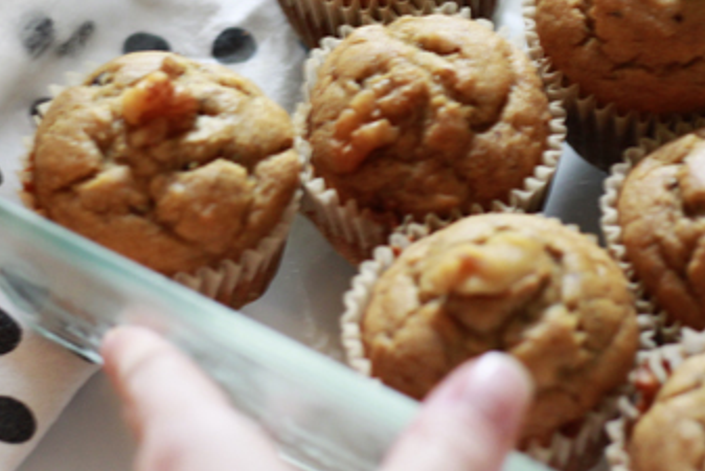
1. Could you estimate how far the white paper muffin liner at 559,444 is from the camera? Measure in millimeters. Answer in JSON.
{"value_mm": 416}
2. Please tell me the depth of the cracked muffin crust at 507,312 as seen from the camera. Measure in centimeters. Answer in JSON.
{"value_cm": 40}
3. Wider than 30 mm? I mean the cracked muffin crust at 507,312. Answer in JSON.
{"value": true}
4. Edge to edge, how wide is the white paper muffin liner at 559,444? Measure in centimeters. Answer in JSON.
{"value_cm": 7}
